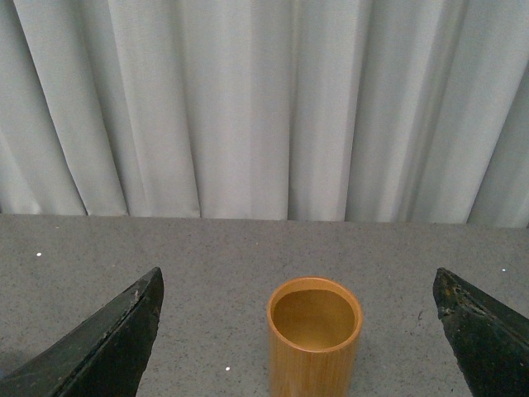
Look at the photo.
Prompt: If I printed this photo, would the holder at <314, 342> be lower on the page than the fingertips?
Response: yes

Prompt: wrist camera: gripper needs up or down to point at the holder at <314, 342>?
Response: down

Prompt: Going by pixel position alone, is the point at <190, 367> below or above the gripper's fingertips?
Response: below

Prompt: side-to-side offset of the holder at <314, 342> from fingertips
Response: right 43 millimetres

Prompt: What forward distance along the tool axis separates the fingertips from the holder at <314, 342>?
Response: ~146 millimetres

